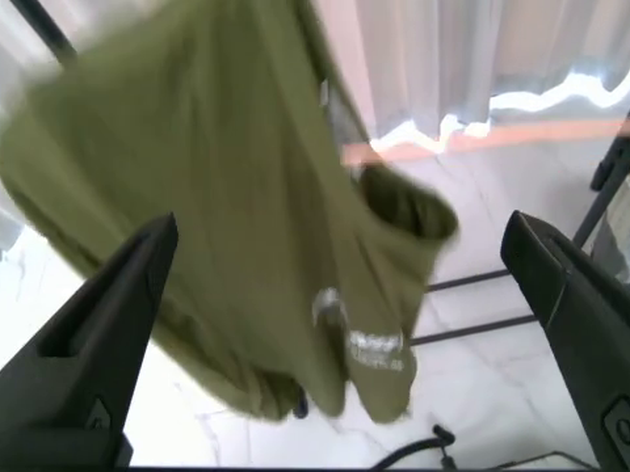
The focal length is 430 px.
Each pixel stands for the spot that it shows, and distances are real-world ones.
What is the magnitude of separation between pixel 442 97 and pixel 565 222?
1.741ft

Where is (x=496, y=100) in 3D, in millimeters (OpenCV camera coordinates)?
(628, -470, 1485)

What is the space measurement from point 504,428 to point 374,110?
101.2 centimetres

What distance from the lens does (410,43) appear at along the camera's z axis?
1.253 m

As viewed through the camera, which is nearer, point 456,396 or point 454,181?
point 456,396

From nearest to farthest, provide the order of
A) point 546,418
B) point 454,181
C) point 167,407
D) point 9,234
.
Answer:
point 546,418 < point 167,407 < point 454,181 < point 9,234

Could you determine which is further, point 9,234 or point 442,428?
point 9,234

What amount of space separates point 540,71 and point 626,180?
2.458 ft

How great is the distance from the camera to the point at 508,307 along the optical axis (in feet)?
3.858

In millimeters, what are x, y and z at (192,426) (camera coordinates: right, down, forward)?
(-344, 537, 1187)

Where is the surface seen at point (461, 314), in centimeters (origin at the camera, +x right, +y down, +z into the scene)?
(40.6, 21.7, 119.2)

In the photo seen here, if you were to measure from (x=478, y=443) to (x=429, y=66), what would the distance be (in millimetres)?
1042

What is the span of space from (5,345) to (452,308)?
1.476 metres

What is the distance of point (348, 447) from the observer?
1.085 m

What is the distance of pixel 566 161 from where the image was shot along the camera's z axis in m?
1.365

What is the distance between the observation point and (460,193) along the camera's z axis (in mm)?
1387

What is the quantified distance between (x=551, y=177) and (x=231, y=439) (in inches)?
48.60

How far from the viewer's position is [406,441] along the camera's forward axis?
1065 mm

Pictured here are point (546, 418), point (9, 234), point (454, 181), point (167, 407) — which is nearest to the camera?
point (546, 418)

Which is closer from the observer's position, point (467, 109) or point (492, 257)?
point (492, 257)

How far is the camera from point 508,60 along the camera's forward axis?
135.6cm

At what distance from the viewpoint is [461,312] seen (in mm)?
1194

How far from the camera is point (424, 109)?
4.688 ft
